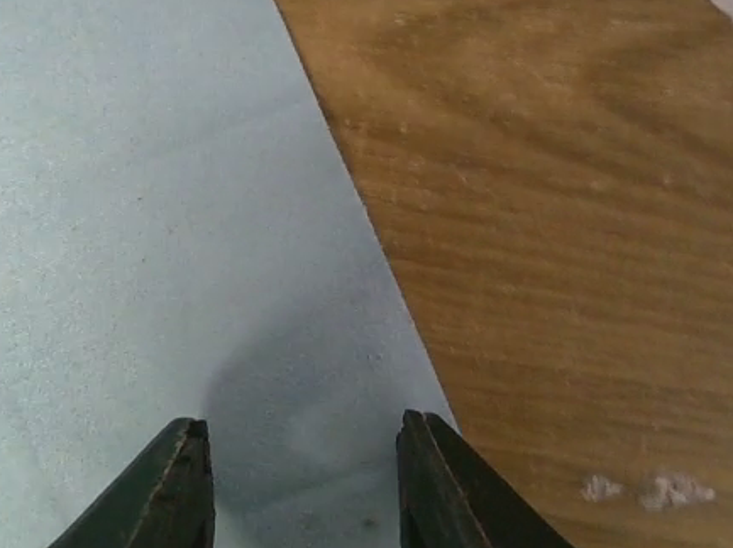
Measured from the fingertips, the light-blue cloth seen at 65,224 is 4.9 cm away.
